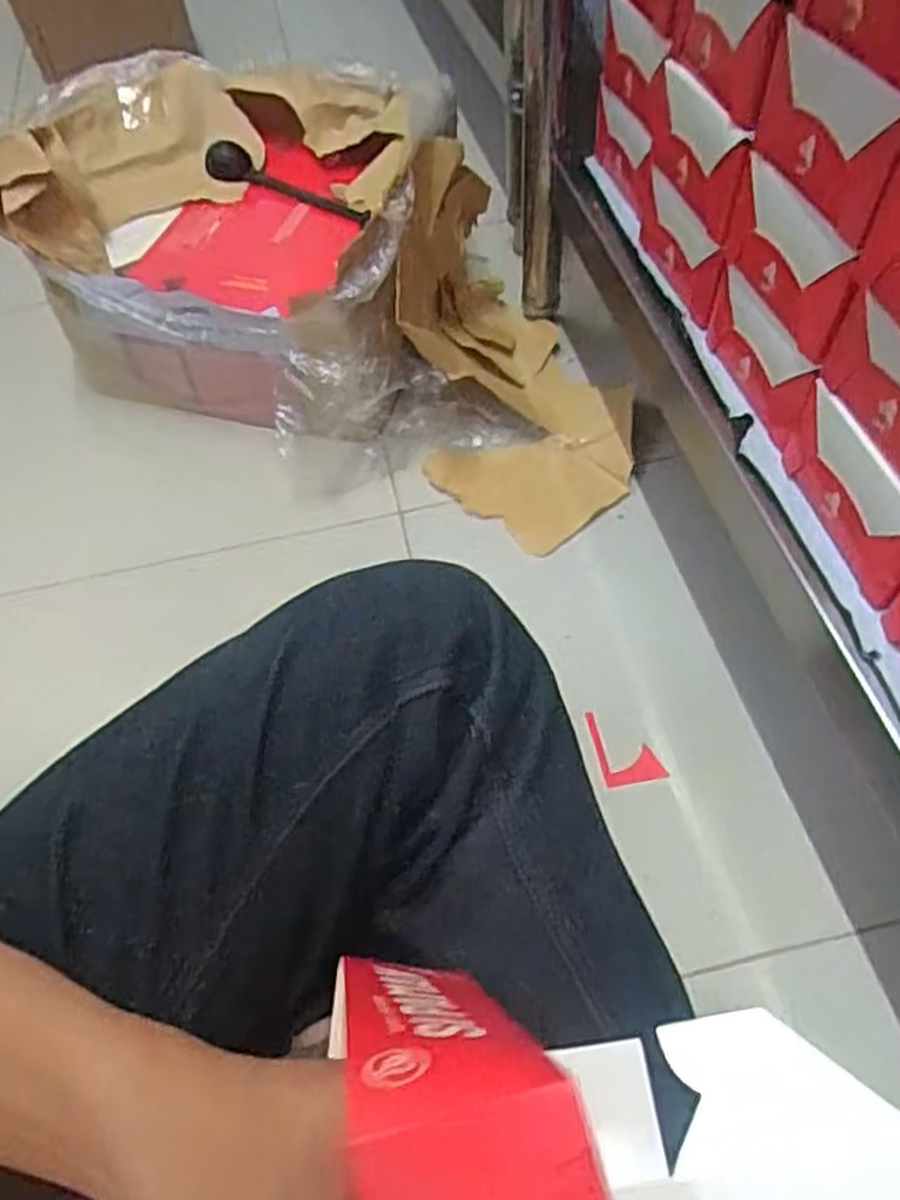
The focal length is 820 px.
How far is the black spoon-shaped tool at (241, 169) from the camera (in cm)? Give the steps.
Edges: (205, 158), (368, 212)
Real span parallel to the image plane: about 15.7 cm
Apparent span = sqrt((368 - 205)^2 + (212 - 158)^2) = 172 px
Distance from the camera = focal length * real span / apparent span = 820 * 15.7 / 172 = 74.8 cm
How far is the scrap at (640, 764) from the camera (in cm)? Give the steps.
Edges: (591, 712), (615, 789)
Real span parallel to the image plane: about 5.6 cm
Apparent span = sqrt((615 - 591)^2 + (789 - 712)^2) = 81 px
Distance from the camera = focal length * real span / apparent span = 820 * 5.6 / 81 = 56.7 cm
